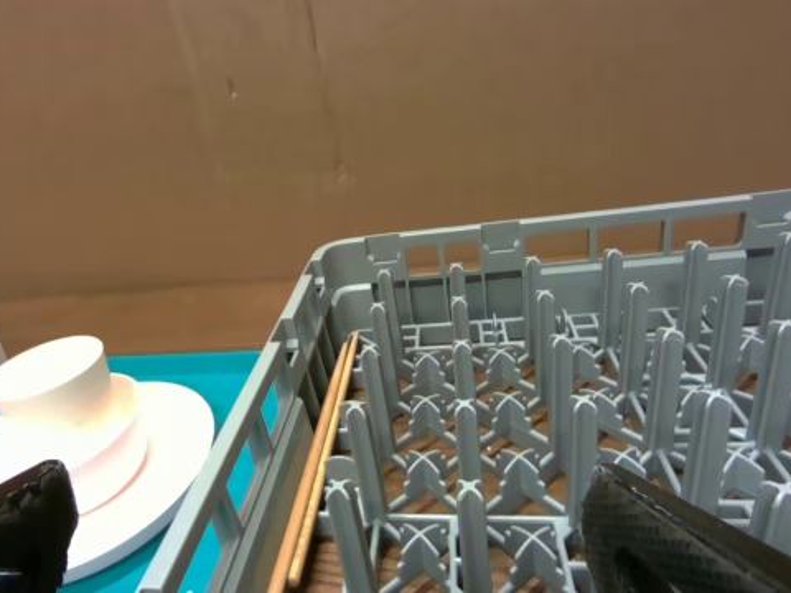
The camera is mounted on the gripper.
> Which half of the frame is the better place to drop a tool that must not touch the part of the grey dish rack @ (655, 381), left or right?
left
> To tow the grey dish rack @ (655, 381) toward the nearer side edge of the picture, do you pull it left?
no
